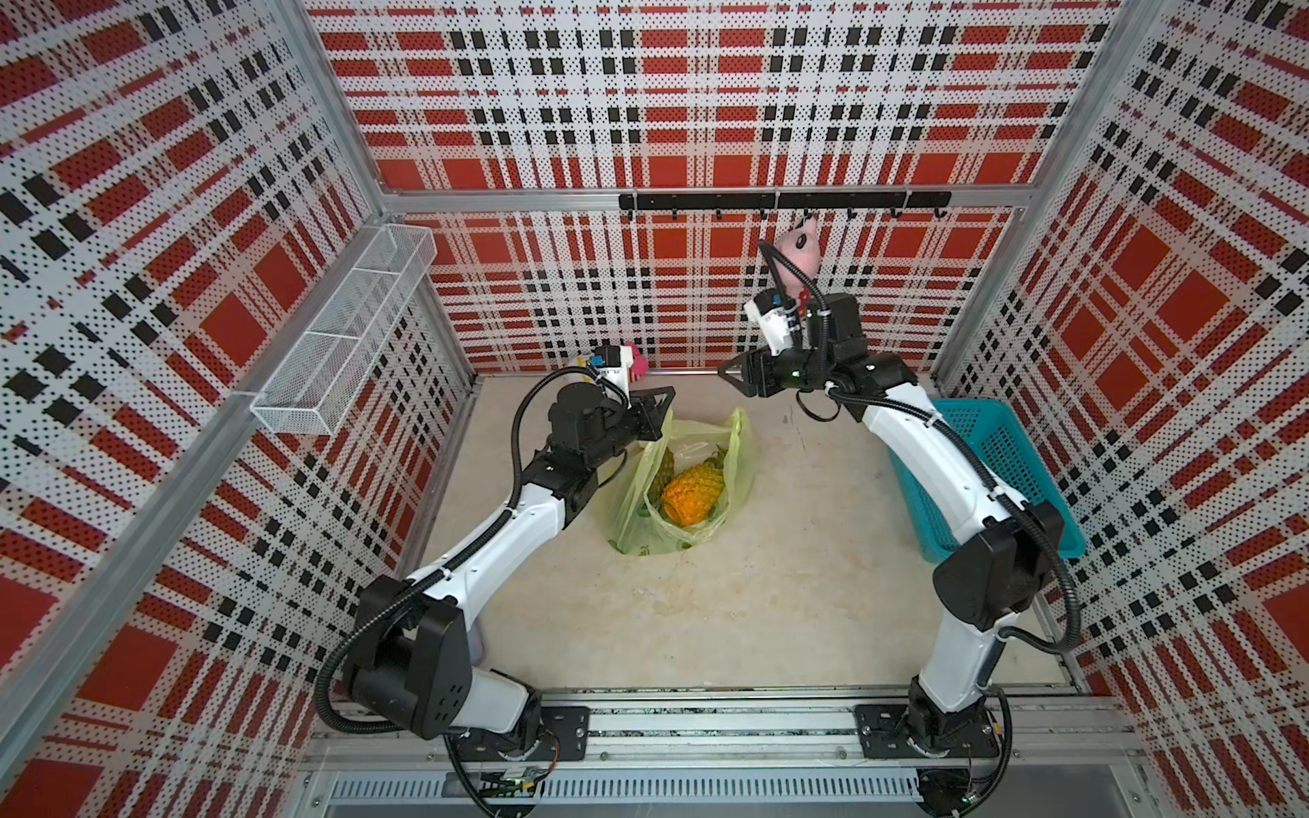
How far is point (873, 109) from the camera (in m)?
0.820
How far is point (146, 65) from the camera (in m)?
0.532
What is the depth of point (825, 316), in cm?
62.4
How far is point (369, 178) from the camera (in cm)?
86.4
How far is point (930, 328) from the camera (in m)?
1.186
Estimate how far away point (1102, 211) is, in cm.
79.7
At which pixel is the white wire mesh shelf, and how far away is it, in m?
(314, 388), 0.698 m
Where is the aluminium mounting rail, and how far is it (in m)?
(648, 748), 0.748 m
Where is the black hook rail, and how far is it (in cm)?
(806, 200), 90.3 cm
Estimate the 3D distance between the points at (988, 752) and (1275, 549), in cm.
43.6
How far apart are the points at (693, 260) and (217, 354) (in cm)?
78.1
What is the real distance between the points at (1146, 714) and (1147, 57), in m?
0.952
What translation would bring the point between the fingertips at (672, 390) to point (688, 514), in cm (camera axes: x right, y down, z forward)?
2.6, 21.9, 12.1
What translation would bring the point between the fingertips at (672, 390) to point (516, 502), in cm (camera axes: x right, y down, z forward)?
-17.0, 14.2, -22.9
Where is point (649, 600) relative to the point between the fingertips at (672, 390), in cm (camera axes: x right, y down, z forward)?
-4.3, 36.6, 9.6
